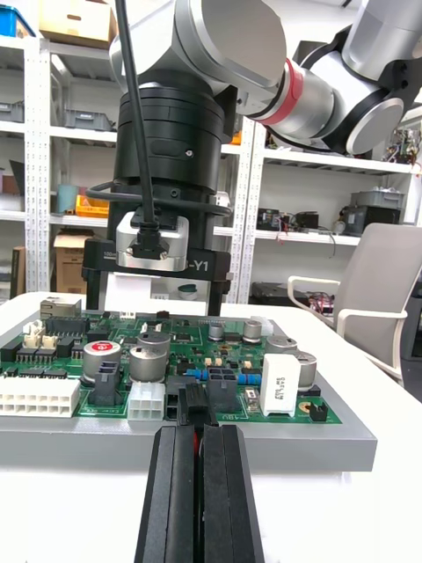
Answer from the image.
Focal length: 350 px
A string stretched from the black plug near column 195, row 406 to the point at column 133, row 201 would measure 161mm.
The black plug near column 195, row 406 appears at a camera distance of 118mm.
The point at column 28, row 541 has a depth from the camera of 135mm.
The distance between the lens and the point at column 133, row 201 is 237mm.
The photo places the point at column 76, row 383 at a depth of 145mm.
